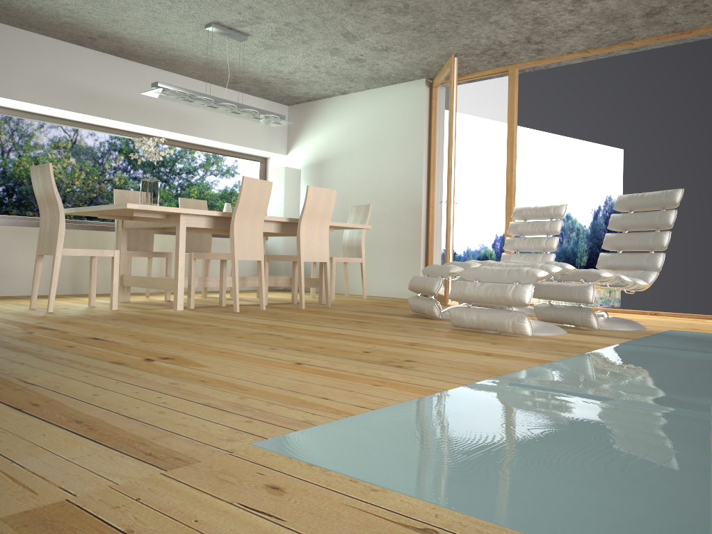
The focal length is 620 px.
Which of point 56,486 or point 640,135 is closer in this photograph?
point 56,486

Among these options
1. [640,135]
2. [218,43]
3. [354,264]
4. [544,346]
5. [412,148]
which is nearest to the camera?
[544,346]

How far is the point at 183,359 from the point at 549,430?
1467 mm

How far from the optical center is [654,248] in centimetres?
427

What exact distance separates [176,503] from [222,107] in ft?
15.8

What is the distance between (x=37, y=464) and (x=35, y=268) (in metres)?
3.66

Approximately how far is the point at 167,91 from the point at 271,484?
443 centimetres

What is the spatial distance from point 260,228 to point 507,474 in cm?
389

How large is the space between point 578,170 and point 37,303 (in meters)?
4.87

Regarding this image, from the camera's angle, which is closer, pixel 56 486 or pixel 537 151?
pixel 56 486

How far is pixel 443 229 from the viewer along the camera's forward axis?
20.3 ft

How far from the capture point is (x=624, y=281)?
4.02 m

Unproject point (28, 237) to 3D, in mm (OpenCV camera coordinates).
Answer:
(-3038, -103, 5723)

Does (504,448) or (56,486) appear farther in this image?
(504,448)

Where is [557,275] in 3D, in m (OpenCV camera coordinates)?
(1.26, 0.17, 3.86)

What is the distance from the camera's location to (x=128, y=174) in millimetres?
6944

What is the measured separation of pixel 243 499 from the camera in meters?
1.04

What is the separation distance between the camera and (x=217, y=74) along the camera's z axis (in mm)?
6885

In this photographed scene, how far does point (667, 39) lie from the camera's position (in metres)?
5.39

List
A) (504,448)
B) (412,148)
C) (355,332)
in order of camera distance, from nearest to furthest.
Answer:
(504,448) → (355,332) → (412,148)

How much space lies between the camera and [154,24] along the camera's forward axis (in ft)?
17.9

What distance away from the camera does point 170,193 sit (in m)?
7.36

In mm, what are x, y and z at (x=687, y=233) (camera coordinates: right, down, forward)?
(2814, -129, 5235)
